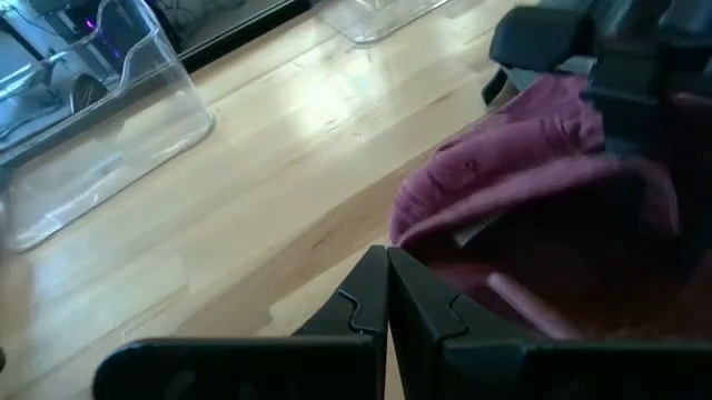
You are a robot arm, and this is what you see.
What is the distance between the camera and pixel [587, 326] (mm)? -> Close to 173 mm.
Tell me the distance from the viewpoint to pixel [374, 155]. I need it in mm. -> I'd say 292 mm.
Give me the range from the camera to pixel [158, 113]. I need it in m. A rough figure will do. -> 0.42 m, roughly.
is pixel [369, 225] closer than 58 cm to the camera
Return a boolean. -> true
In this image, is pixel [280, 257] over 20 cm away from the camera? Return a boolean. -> true
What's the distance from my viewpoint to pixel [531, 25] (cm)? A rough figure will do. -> It's 17 cm away.
